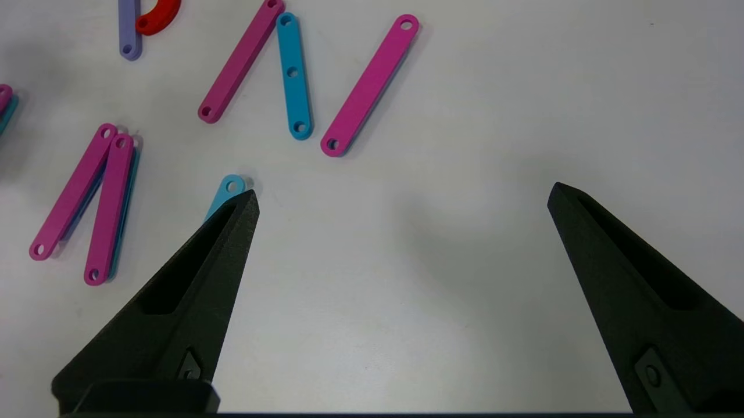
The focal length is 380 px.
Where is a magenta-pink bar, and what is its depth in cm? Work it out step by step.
Location: (122, 144)
Opposite edges: (94, 285), (124, 133)
Span in the image = sqrt((124 - 94)^2 + (285 - 133)^2) = 155 px
Real span ≈ 12.9 cm
Depth = focal length * real span / span in the image = 380 * 12.9 / 155 = 31.6 cm
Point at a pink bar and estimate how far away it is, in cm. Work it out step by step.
Location: (89, 167)
Opposite edges: (36, 259), (113, 125)
Span in the image = sqrt((113 - 36)^2 + (259 - 125)^2) = 155 px
Real span ≈ 12.9 cm
Depth = focal length * real span / span in the image = 380 * 12.9 / 155 = 31.6 cm
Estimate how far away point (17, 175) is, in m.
0.35
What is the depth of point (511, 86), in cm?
28.5
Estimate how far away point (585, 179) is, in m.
0.26
